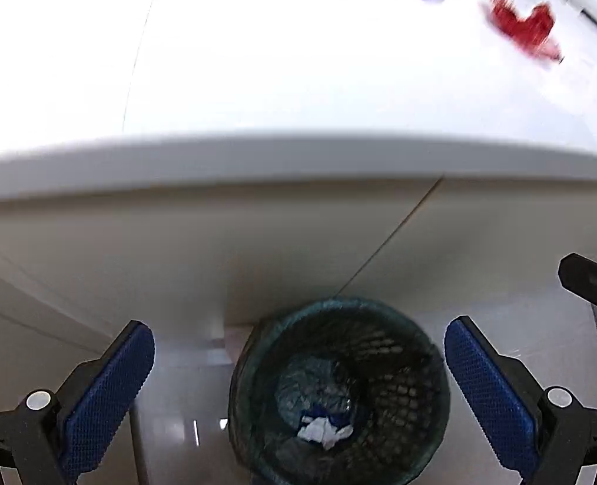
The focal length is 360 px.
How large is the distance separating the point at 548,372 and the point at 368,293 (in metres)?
0.90

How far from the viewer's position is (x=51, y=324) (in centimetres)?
42.5

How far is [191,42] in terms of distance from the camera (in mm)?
175

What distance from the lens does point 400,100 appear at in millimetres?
179

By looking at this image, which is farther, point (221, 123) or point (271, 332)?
point (271, 332)

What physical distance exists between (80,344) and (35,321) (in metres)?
0.16

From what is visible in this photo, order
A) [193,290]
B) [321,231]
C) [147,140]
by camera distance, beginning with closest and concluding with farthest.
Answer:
[147,140] < [321,231] < [193,290]

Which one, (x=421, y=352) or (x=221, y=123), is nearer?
(x=221, y=123)

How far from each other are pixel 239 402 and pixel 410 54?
15.21 inches

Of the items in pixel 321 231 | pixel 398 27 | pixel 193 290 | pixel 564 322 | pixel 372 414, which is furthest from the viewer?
pixel 564 322

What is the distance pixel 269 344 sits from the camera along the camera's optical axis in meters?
0.43

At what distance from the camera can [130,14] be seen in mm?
182

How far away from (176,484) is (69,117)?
0.89 metres

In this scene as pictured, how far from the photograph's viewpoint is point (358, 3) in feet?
0.71

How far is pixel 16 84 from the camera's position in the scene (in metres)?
0.15

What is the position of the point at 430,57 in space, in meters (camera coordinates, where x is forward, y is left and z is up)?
(0.202, -0.086, 0.119)

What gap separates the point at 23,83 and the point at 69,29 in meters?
0.05

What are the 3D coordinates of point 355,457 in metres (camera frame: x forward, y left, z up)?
(0.510, -0.093, -0.349)

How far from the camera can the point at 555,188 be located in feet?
0.96

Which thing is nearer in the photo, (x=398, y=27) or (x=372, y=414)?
(x=398, y=27)

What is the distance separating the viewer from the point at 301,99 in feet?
0.55

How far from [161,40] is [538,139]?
24.1 centimetres

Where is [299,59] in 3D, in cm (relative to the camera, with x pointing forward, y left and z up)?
(18.0, -0.1, 9.9)
